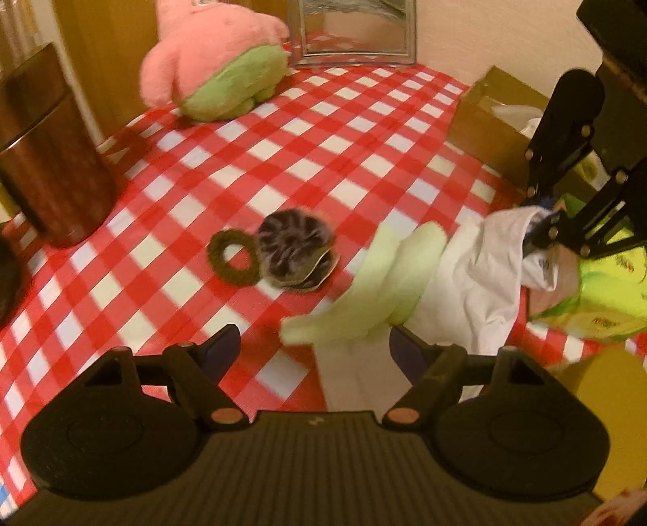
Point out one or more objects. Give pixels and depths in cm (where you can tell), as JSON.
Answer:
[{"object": "dark ring-shaped hair tie", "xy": [233, 258]}, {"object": "dark furry scrunchie", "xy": [297, 251], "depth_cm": 21.4}, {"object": "brown cylindrical canister", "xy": [49, 149]}, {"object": "cardboard box", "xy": [489, 117], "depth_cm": 26.4}, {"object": "white cloth", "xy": [476, 279], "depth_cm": 18.4}, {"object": "clear container", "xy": [356, 36]}]

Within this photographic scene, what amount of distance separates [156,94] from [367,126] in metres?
0.244

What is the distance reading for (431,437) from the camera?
0.173ft

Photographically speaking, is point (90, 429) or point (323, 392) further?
point (323, 392)

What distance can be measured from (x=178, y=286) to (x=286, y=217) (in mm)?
104

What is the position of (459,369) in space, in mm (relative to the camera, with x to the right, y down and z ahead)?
(43, 33, 78)

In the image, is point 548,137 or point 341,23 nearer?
point 548,137

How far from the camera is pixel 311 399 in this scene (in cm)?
19.1

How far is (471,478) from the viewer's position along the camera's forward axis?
38 mm

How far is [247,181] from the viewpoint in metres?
0.282

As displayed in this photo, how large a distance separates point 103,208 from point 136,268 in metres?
0.089

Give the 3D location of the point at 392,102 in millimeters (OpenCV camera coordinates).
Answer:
(107, -212, 368)

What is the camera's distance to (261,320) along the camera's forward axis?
0.715 feet

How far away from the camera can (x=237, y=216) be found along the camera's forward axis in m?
0.262

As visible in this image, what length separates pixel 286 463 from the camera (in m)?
0.046

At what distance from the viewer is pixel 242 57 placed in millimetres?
270

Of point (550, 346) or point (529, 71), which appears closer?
point (550, 346)

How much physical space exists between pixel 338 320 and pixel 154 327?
143 millimetres
